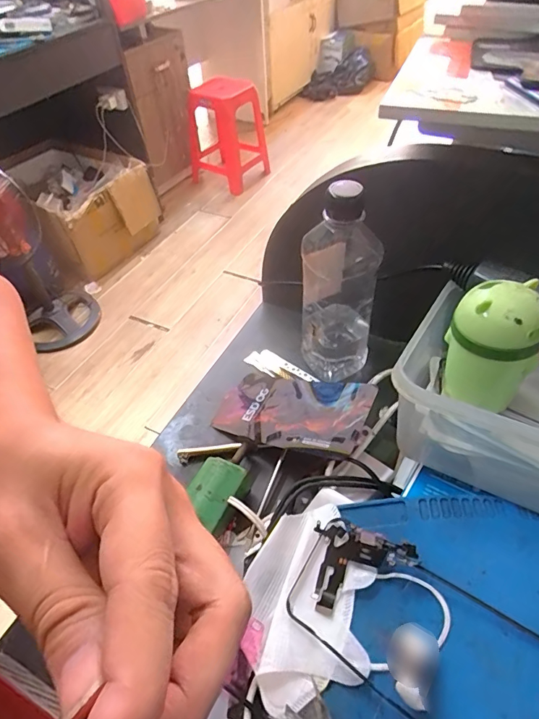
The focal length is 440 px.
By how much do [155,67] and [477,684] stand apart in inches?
99.17

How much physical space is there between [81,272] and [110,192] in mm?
351

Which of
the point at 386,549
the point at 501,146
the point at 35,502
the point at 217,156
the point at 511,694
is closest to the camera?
the point at 35,502

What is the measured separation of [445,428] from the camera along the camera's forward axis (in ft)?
1.02

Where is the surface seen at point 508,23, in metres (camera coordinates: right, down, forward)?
(0.232, -0.326, 0.429)

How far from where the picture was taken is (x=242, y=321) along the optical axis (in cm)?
176.5

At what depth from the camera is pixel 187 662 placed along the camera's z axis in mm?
137

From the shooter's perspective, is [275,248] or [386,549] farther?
[275,248]

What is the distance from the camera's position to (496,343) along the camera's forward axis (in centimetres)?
26.0

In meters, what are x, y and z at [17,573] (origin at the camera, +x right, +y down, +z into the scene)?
(-0.081, 0.069, 0.141)

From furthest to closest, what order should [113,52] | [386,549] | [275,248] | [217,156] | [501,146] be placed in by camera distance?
[217,156], [113,52], [275,248], [501,146], [386,549]

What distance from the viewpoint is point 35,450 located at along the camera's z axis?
0.544 feet

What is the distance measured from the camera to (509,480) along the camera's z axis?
286mm

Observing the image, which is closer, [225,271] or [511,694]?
[511,694]

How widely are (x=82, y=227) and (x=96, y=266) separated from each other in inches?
6.47

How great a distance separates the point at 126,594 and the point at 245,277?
1833 millimetres

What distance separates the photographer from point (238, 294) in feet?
6.12

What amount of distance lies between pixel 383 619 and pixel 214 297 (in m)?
1.69

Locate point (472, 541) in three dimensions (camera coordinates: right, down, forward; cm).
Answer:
(12.9, 11.6, 27.3)

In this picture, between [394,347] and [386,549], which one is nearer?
[386,549]

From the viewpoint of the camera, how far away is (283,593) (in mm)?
291

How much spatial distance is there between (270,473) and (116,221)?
1782mm

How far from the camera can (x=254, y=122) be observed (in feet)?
8.26
